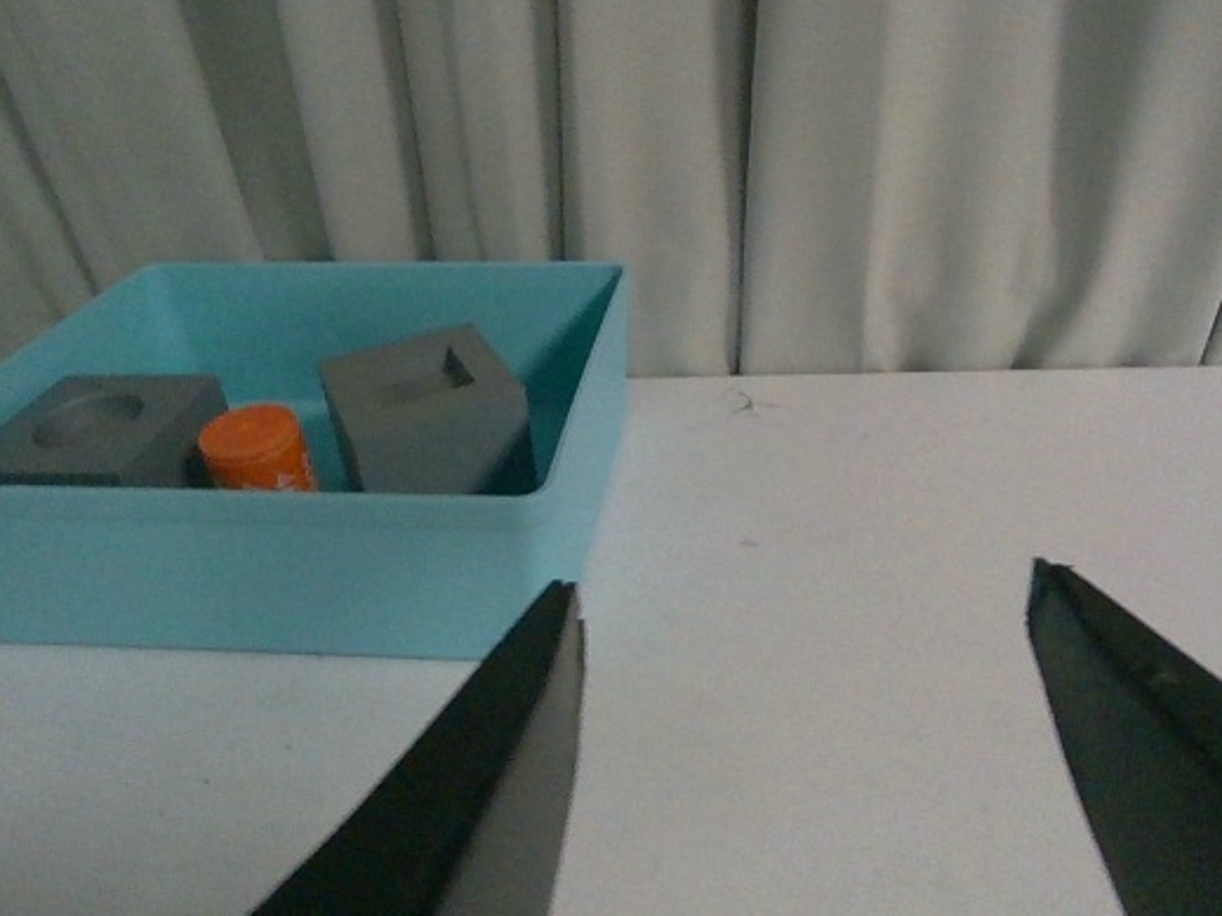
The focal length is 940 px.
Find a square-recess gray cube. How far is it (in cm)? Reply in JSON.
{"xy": [429, 408], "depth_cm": 47.6}
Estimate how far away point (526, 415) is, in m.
0.50
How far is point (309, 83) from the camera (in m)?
0.53
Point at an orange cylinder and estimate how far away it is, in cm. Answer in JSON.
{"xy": [255, 448], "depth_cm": 45.5}
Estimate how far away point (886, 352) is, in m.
0.66
